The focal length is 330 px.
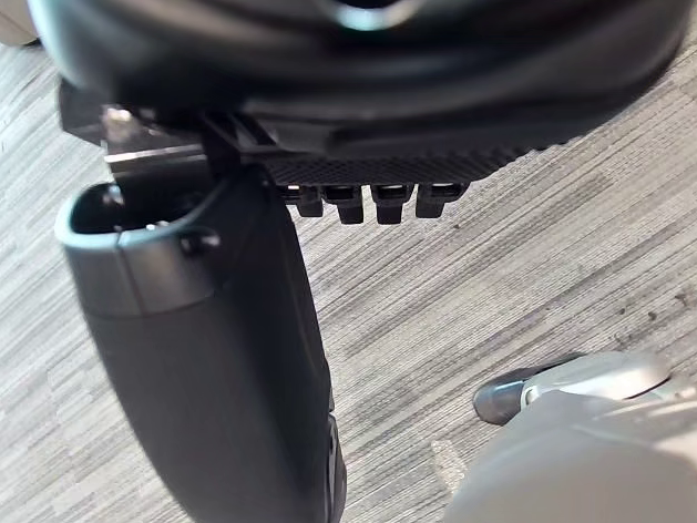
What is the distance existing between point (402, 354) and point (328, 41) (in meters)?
0.579

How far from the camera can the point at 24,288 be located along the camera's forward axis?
1.044 m

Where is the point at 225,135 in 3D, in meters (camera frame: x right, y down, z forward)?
(-0.018, -0.018, 0.049)

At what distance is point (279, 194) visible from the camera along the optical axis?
0.062 m

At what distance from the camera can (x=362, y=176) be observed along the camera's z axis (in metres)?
0.073

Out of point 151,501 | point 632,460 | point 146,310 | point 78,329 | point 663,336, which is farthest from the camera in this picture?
point 78,329

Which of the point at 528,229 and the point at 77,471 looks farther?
the point at 77,471

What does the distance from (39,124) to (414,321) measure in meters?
1.496

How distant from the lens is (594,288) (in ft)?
1.678

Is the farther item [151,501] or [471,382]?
[151,501]

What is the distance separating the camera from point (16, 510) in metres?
0.869

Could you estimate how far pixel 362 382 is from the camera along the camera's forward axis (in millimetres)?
591

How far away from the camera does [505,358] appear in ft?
1.735

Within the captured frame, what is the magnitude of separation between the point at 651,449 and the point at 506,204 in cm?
43.7

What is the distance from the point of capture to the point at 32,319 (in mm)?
1002

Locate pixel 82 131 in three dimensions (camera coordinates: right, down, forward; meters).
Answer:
(-0.039, -0.019, 0.050)

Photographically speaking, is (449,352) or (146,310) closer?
(146,310)

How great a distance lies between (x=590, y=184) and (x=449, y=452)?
0.491 meters

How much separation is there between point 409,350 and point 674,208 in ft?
1.510

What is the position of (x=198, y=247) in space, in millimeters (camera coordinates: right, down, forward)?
(-18, -2, 41)

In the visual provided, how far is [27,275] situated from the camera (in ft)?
3.454

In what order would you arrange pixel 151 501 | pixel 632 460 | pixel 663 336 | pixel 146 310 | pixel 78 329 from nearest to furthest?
pixel 146 310, pixel 632 460, pixel 663 336, pixel 151 501, pixel 78 329

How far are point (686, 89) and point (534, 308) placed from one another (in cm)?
42.7
